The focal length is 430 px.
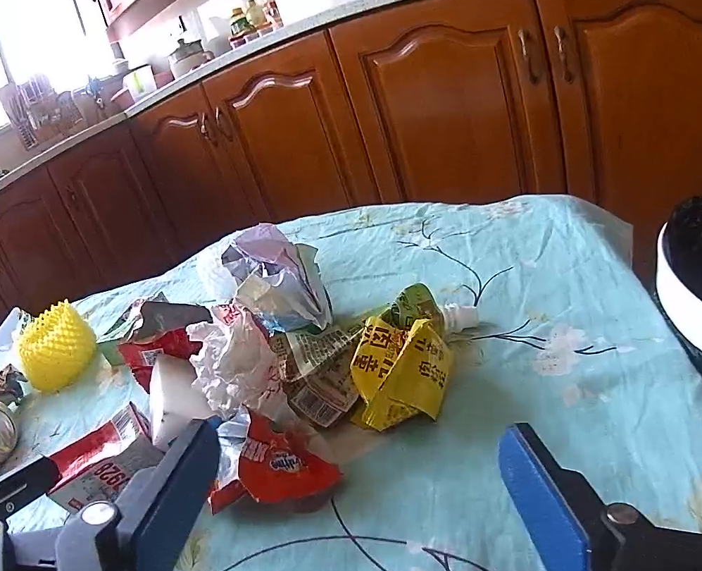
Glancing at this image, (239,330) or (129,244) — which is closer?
(239,330)

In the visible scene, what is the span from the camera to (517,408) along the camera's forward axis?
0.216 meters

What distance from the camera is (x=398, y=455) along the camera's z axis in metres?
0.215

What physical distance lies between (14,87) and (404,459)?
194.7cm

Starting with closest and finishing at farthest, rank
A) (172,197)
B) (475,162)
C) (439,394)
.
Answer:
1. (439,394)
2. (475,162)
3. (172,197)

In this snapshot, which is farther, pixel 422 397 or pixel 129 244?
pixel 129 244

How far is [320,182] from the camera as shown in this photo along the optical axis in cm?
113.0

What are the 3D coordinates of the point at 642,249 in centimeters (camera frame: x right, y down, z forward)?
(63.9, -8.7, 79.7)

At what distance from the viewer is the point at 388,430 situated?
233 mm

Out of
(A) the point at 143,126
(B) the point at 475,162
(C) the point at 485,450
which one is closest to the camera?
(C) the point at 485,450

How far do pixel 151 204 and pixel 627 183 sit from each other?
1497 millimetres

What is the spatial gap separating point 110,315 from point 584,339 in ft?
1.781

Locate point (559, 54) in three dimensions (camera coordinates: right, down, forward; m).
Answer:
(0.382, -0.434, 0.656)

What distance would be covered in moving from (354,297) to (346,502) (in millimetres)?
198

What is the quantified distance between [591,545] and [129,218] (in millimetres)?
1616

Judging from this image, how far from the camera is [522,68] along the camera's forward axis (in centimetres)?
72.0

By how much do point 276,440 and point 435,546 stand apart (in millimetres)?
99

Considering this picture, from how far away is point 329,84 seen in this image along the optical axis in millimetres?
944

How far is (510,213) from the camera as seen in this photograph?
0.414 m

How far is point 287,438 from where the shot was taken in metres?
0.224

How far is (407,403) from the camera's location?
0.212m

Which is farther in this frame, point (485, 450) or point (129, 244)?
point (129, 244)

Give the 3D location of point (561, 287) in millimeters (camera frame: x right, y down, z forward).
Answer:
(154, 0, 291)
